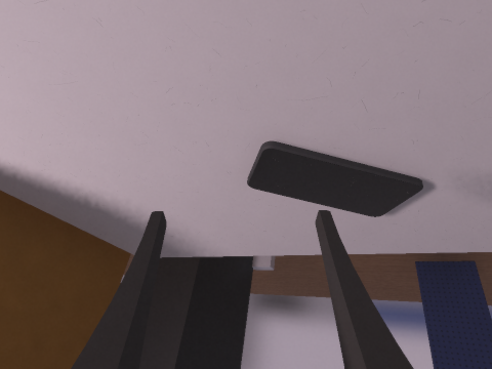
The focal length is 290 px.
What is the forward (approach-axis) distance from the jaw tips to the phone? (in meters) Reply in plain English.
0.098 metres from the fingertips.

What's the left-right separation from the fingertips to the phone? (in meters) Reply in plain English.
Approximately 0.083 metres to the right.

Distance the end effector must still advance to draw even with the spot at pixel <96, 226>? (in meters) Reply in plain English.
About 0.211 metres.

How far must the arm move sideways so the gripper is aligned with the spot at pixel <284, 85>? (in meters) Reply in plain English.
0.030 metres to the right, more or less.

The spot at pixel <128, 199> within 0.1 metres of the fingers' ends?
no

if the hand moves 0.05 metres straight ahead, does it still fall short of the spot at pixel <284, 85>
yes

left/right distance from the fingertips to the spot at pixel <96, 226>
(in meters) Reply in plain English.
Estimate: 0.253 metres to the left.

